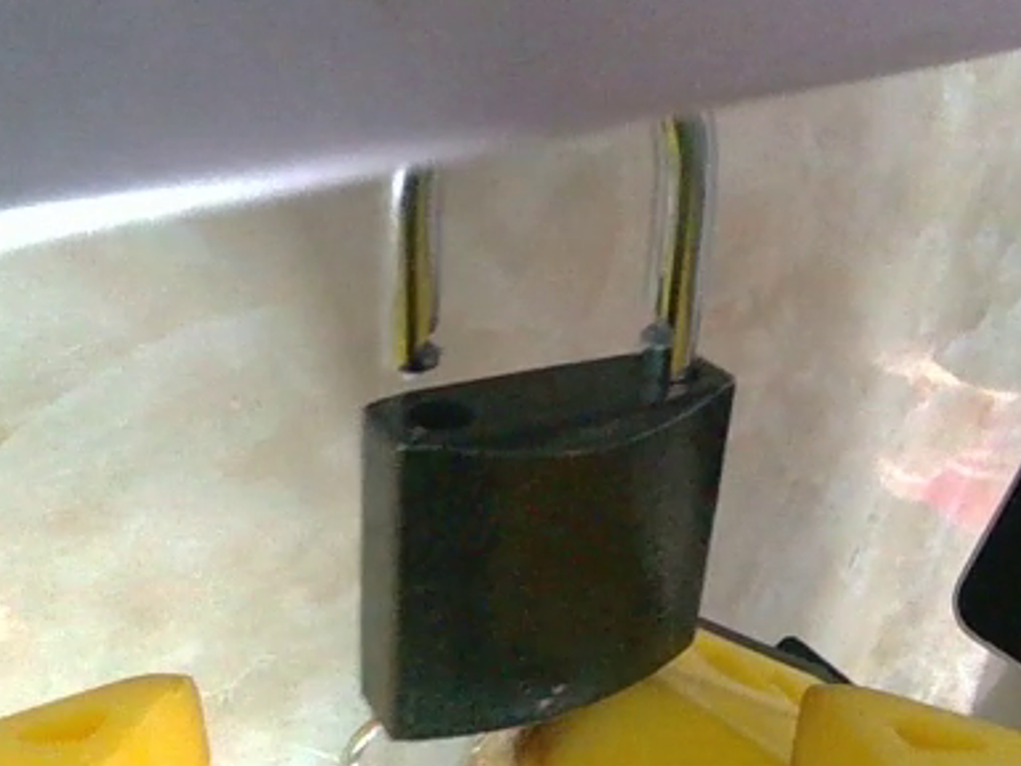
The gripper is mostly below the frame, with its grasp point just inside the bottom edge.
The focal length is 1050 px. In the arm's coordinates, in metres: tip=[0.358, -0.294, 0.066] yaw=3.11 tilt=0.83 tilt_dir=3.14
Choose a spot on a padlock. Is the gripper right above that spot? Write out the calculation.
Padlock: at (537, 502)
Spot straight below the gripper: (195, 523)
Gap right in the image: about -0.001 m
Gap up in the image: about 0.027 m
Image right, in the arm's axes = (cos(yaw), sin(yaw)) = (cos(3.11), sin(3.11)) = (-1.000, 0.032)
Image up, in the arm's axes = (-sin(yaw), cos(yaw)) = (-0.032, -1.000)
Move = gap right * image right + gap up * image up = -0.001 * (-1.000, 0.032) + 0.027 * (-0.032, -1.000) = (0.000, -0.027) m
New position = tip + move = (0.358, -0.294) + (0.000, -0.027) = (0.358, -0.321) m
Distance to move = sqrt(0.000^2 + (-0.027)^2) = 0.027 m
Lined up (within 0.02 m)? 0.027 >= 0.02, so no
